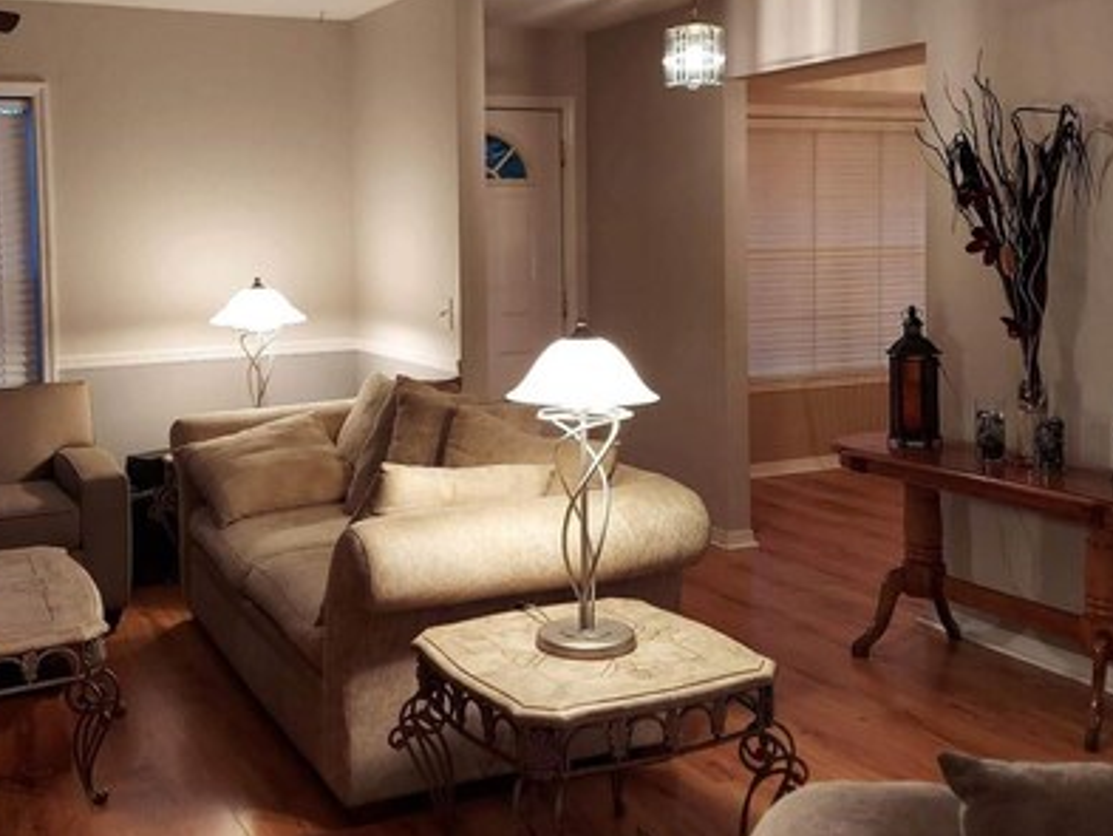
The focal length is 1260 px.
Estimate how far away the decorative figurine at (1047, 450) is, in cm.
391.8
